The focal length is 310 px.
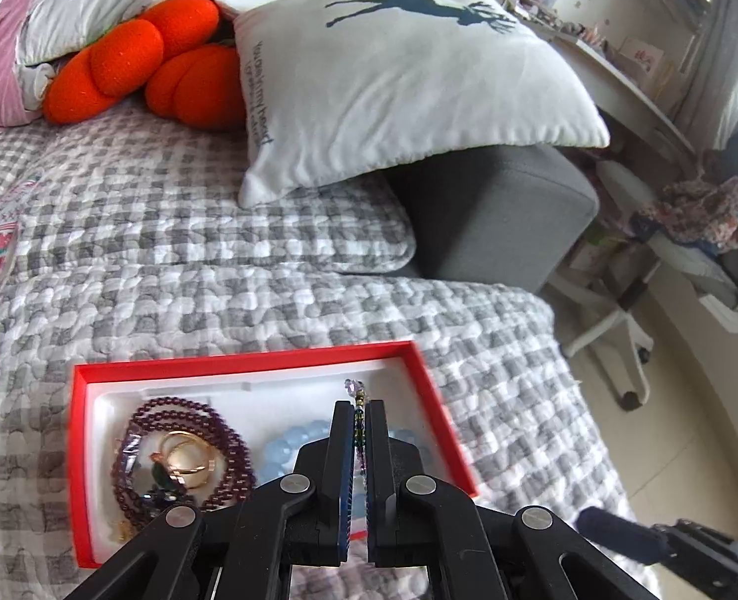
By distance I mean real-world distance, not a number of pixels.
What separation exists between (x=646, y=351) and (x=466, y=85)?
113.6 cm

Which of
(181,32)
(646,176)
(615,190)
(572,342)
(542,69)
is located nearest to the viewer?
(542,69)

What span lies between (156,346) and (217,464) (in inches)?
4.27

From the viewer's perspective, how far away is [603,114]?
94.5cm

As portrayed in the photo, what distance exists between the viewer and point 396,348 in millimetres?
201

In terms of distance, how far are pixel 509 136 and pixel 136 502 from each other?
391mm

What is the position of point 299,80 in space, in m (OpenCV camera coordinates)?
(-0.066, -0.212, 0.302)

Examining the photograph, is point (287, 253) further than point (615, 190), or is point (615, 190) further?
point (615, 190)

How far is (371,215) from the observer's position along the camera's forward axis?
16.02 inches

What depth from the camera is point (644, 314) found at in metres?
1.20

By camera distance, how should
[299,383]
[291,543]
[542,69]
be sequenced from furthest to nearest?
1. [542,69]
2. [299,383]
3. [291,543]

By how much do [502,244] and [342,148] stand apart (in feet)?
0.64

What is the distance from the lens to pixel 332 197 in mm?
405

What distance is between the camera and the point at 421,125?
1.013 ft

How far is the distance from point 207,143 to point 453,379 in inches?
16.91

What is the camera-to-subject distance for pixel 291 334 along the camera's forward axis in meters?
0.25

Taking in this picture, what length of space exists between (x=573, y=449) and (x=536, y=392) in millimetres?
61

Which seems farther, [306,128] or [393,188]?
[393,188]

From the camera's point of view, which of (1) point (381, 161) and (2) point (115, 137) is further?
(2) point (115, 137)

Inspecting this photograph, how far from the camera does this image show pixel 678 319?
1155 millimetres

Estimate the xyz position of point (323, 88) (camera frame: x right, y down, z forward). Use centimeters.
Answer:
(-4.2, -19.7, 29.8)

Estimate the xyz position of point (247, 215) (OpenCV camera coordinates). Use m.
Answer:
(-0.121, -0.085, 0.344)

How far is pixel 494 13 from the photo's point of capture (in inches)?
12.88
